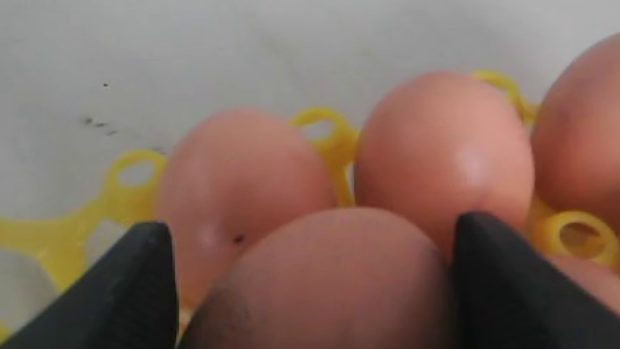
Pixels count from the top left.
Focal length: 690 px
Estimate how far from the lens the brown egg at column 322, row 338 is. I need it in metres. approximately 0.094 m
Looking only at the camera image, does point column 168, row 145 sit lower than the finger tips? no
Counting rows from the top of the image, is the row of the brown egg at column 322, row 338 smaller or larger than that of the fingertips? larger
